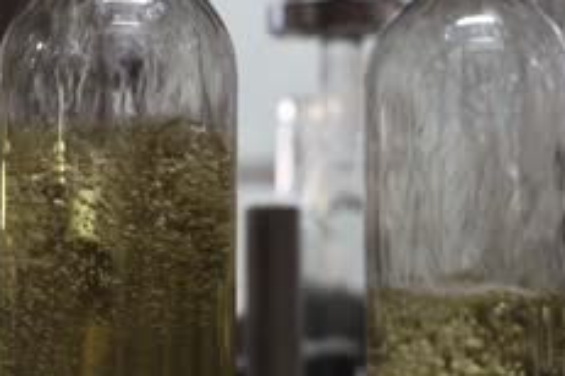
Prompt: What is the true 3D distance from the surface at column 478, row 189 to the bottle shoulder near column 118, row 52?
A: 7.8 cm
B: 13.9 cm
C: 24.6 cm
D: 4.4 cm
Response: B

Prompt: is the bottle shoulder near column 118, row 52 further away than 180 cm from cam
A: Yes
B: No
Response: B

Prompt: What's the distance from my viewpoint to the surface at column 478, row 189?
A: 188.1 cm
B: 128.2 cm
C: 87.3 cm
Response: C

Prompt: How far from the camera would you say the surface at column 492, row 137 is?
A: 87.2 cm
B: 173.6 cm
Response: A

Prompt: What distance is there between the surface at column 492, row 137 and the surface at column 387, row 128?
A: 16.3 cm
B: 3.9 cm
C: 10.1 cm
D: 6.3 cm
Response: B

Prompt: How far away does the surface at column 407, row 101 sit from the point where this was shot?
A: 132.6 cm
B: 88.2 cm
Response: B

